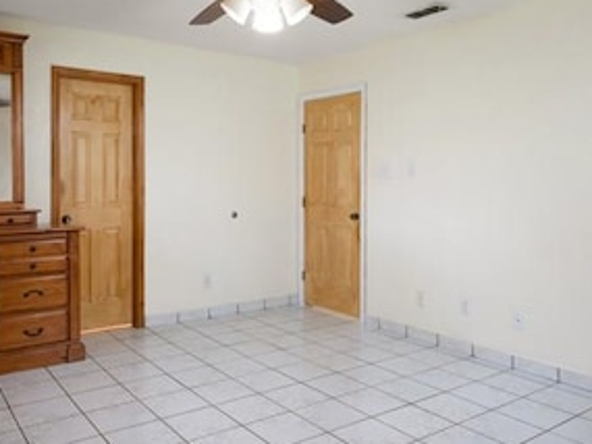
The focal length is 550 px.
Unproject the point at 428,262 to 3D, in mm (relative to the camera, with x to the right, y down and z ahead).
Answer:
(1029, 299, 4377)

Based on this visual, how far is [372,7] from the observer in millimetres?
3673

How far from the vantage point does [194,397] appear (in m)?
3.29

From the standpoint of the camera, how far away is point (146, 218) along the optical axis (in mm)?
4752

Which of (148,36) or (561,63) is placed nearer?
(561,63)

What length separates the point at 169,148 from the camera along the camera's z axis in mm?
4843

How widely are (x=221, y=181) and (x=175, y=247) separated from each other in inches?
29.6

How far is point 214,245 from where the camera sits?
519cm

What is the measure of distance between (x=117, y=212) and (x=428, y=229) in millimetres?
2569

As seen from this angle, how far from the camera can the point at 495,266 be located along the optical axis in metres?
3.90

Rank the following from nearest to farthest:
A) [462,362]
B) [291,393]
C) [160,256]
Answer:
[291,393] < [462,362] < [160,256]

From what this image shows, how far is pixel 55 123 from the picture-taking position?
4200 millimetres

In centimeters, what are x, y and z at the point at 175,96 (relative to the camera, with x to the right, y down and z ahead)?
(-107, -113, 483)

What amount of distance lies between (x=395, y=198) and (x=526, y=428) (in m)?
2.12

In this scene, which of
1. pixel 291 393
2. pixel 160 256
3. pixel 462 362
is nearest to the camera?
pixel 291 393

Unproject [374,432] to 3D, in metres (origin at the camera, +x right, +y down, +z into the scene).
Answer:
(0.39, 1.04, 2.87)

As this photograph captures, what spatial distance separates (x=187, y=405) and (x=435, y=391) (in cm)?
147

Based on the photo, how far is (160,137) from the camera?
478 centimetres

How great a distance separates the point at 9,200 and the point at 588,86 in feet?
12.8

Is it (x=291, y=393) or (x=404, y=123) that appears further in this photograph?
(x=404, y=123)

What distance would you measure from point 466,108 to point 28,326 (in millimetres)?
3393

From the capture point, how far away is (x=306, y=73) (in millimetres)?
5475

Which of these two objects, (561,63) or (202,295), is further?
(202,295)
